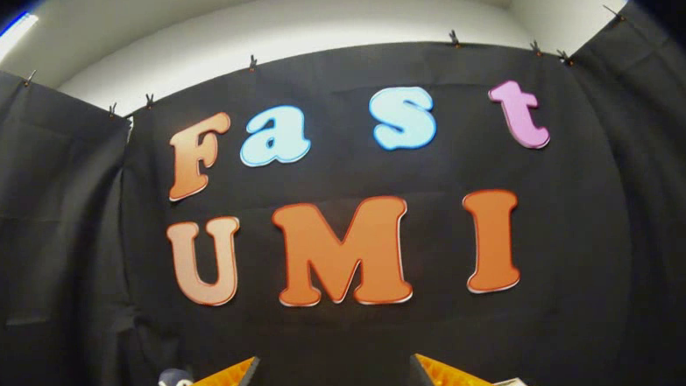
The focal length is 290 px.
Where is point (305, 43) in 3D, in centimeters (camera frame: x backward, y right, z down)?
(-107.6, -15.0, -75.1)

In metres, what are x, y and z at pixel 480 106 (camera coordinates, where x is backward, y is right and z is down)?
(-0.788, 0.419, -0.326)

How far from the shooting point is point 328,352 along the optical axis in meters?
0.667

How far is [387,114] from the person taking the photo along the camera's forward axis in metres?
0.826

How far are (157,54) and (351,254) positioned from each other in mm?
1875

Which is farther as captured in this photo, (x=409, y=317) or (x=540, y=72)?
(x=540, y=72)

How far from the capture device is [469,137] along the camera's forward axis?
76.6 centimetres

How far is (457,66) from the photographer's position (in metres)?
0.843

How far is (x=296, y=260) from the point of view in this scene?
75.3 cm

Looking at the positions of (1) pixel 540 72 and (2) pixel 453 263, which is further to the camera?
(1) pixel 540 72

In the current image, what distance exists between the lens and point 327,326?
69.0 cm

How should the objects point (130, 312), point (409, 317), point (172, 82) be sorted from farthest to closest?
point (172, 82)
point (130, 312)
point (409, 317)

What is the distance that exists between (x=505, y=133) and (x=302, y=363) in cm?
97.8

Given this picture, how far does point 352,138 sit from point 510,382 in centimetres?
87.7

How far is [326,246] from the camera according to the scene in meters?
0.748

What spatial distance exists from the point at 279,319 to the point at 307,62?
0.982m

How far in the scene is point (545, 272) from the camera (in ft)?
2.055

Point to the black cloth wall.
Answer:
[27,266]
